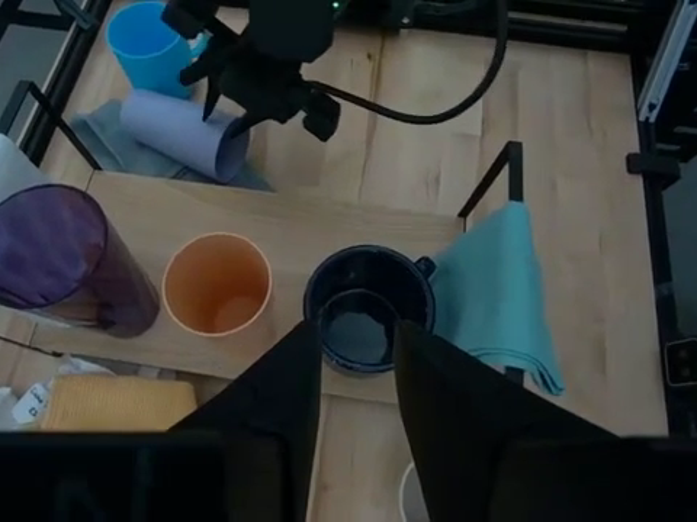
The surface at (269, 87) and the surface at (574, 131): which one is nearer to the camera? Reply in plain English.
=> The closer one is the surface at (269, 87).
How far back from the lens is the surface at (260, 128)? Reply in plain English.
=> 579 mm or so.
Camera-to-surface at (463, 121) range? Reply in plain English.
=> About 604 mm from the camera.
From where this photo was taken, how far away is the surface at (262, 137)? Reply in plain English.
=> The camera is 574 mm from the surface at (262, 137).
